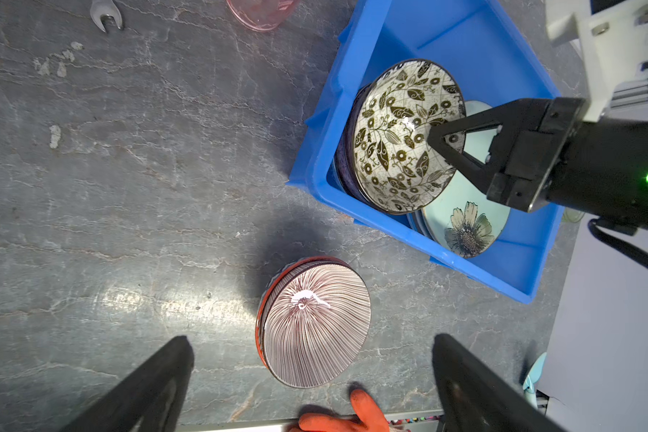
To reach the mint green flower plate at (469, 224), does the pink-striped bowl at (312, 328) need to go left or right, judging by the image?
right
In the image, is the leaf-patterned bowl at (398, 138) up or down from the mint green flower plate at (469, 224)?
up
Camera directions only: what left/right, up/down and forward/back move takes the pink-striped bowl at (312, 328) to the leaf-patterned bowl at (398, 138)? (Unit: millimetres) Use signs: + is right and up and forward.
[89, 193, -17]
